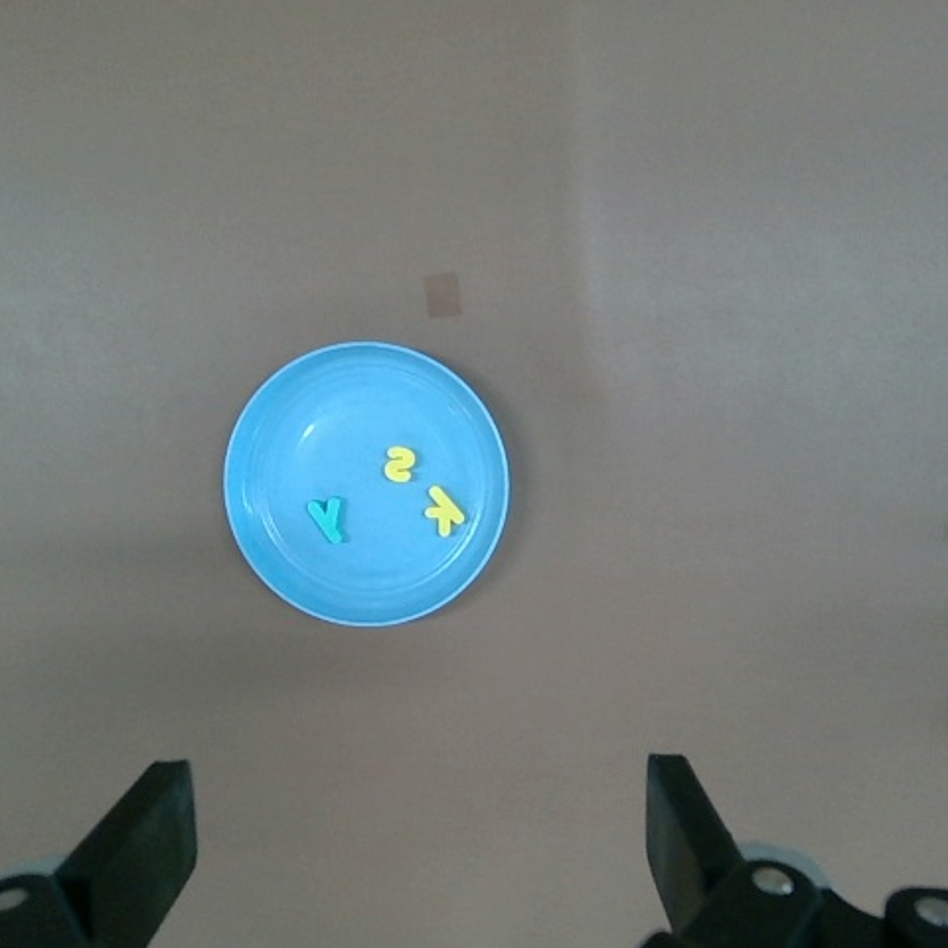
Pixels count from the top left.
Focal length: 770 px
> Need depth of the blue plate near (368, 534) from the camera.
552mm
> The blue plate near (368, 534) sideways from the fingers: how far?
Left 65mm
